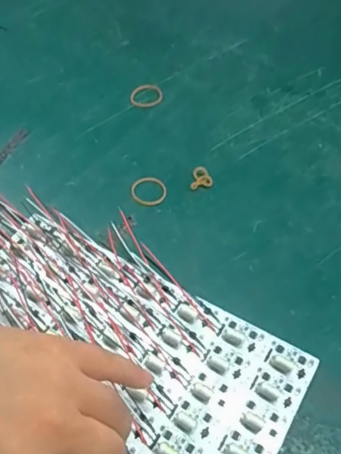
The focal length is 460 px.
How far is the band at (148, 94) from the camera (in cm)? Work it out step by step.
Edge pixels: (129, 96), (163, 96)
True size ≈ 3.3 cm
Apparent size = 163 - 129 = 34 px
Distance from the camera = focal length · true size / apparent size = 460 · 3.3 / 34 = 44.6 cm
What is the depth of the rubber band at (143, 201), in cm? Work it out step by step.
Edge pixels: (130, 191), (167, 191)
True size ≈ 3.1 cm
Apparent size = 167 - 130 = 37 px
Distance from the camera = focal length · true size / apparent size = 460 · 3.1 / 37 = 38.5 cm
